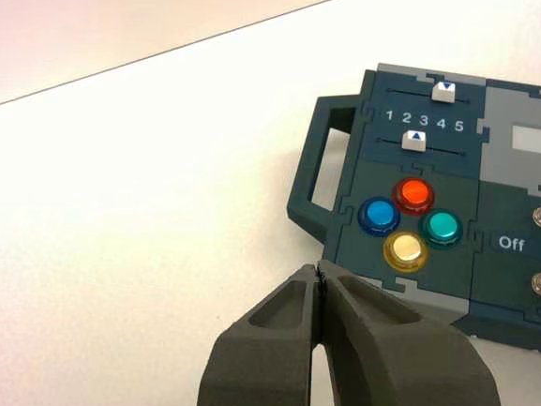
1. Please compute the straight-line distance between the point at (522, 358) and the point at (79, 169). I need it in centimeters.
48.6 cm
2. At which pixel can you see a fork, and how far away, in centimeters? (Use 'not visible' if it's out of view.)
not visible
3. Point to any coloured buttons. (Use 'not visible' if it's out of view.)
(408, 251)
